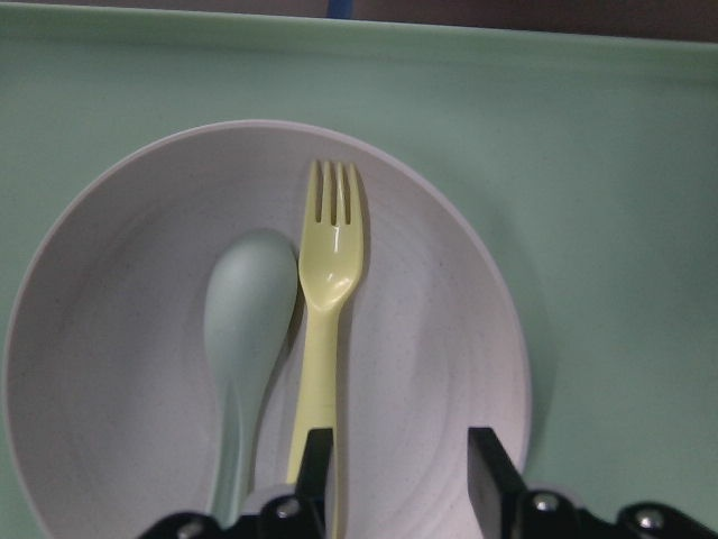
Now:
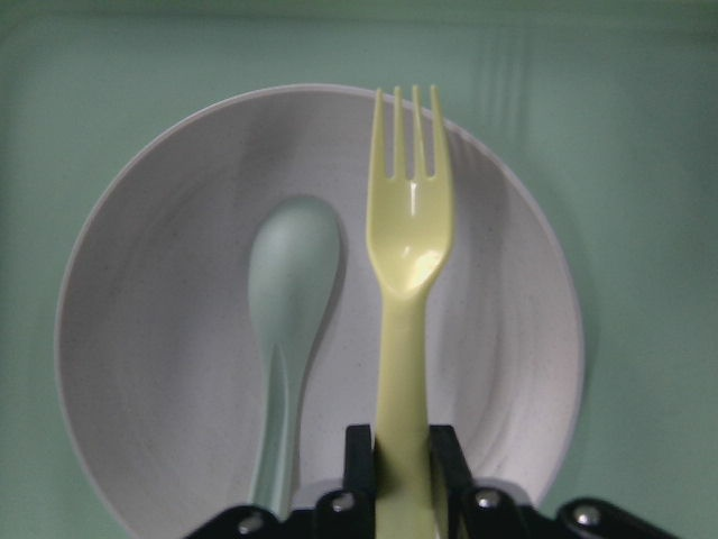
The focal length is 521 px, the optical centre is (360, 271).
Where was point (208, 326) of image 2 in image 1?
[162, 359]
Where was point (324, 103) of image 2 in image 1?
[279, 139]
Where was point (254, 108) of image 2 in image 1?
[207, 142]
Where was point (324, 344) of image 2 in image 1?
[280, 379]
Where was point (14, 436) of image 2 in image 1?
out of view
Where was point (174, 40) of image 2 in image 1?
[133, 68]
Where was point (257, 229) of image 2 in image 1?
[213, 262]
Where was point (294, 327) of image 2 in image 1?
[248, 363]
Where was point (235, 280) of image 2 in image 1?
[190, 312]
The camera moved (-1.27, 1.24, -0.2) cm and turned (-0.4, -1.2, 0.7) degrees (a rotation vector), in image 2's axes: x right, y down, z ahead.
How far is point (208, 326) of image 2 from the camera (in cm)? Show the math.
In image 1: (162, 359)
Lens distortion: small
Corrected for the turn = (162, 359) rotated by (0.4, 1.2, -0.7) degrees = (176, 357)
Shift in x = 176 - 208 = -32 px
Pixels from centre = 176 - 360 = -184 px
Depth = (focal length * move right - pixels from centre * move ahead) / shift = (521 * (-1.27) - (-184) * (-0.2)) / (-32) = (-661.67 - 36.8) / (-32) = -698.47 / (-32) = 21.8 cm
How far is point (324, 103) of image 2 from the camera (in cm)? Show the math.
In image 1: (279, 139)
Lens distortion: small
Corrected for the turn = (279, 139) rotated by (0.4, 1.2, -0.7) degrees = (288, 136)
Shift in x = 288 - 324 = -36 px
Pixels from centre = 288 - 360 = -72 px
Depth = (focal length * move right - pixels from centre * move ahead) / shift = (521 * (-1.27) - (-72) * (-0.2)) / (-36) = (-661.67 - 14.4) / (-36) = -676.07 / (-36) = 18.8 cm
